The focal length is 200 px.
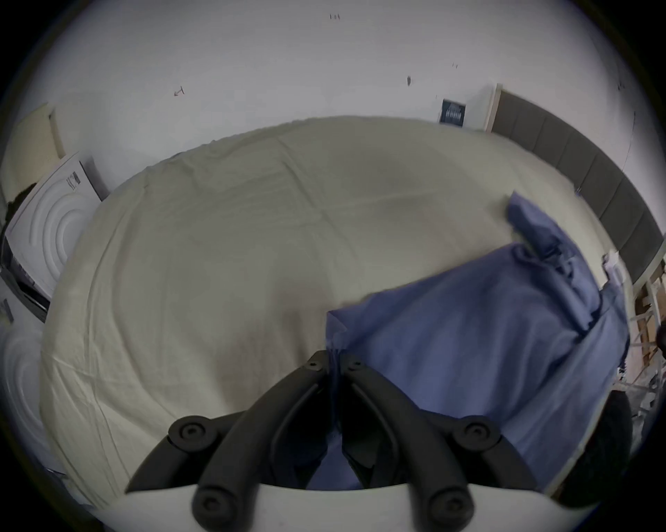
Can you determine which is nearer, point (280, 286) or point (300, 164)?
point (280, 286)

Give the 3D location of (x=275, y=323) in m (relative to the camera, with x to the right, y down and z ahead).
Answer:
(-0.046, 0.046, 0.151)

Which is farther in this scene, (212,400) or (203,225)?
(203,225)

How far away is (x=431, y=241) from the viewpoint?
0.658 feet

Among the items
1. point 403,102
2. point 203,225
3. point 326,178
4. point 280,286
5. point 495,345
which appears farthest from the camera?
point 403,102

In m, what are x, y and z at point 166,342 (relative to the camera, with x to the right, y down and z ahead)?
(-0.160, 0.072, 0.135)

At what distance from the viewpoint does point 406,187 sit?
0.873 ft

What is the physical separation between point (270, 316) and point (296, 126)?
0.637m

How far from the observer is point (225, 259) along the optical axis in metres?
0.190

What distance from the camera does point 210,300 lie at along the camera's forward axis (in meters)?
0.162

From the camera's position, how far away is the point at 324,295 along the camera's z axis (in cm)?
16.5

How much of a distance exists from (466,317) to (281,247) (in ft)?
0.593

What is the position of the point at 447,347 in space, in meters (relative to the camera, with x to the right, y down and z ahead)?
(0.080, 0.057, 0.117)

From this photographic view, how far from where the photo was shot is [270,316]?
15.5 centimetres

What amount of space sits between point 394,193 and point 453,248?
11.2 centimetres

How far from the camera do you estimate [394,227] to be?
21.3cm

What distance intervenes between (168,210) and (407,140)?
56.3 cm

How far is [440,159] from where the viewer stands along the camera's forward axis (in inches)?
13.70

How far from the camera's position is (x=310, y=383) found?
2.85 inches

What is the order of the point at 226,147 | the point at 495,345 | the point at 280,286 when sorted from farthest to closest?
the point at 226,147 → the point at 280,286 → the point at 495,345

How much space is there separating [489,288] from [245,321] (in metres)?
0.214

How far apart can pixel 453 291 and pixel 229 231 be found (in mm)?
245

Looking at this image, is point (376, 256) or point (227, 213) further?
point (227, 213)
